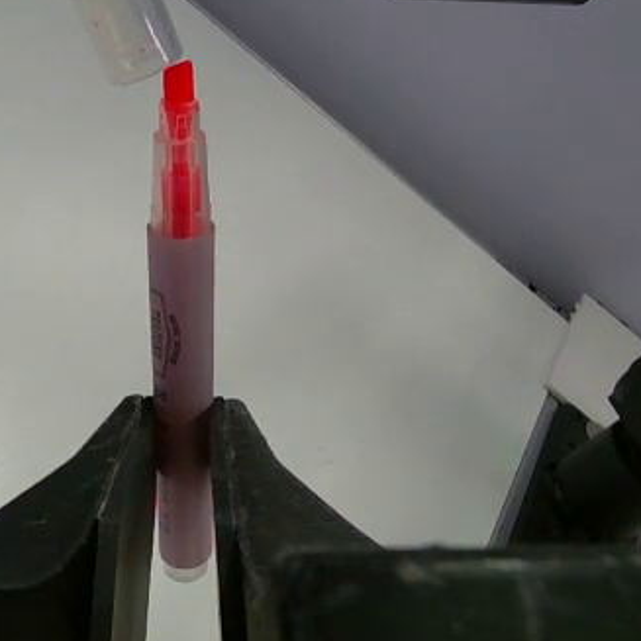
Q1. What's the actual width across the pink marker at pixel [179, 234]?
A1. 1.0 cm wide.

